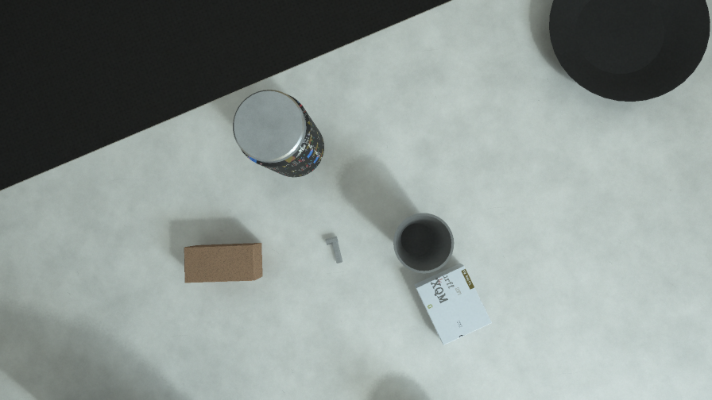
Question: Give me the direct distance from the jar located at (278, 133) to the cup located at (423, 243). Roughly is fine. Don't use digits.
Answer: ten inches

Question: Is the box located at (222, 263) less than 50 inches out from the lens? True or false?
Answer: true

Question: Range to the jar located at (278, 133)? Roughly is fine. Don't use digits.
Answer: seventeen inches

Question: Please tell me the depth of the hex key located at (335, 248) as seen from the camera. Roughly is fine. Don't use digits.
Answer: twenty-three inches

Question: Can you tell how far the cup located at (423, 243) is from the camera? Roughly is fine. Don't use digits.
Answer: twenty-three inches

